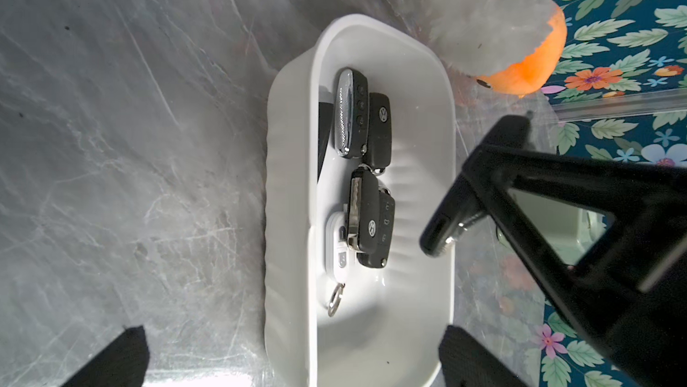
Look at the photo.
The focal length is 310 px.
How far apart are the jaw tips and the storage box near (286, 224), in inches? 3.5
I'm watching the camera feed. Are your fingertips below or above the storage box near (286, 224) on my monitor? below
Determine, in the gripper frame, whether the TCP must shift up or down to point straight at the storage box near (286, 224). down
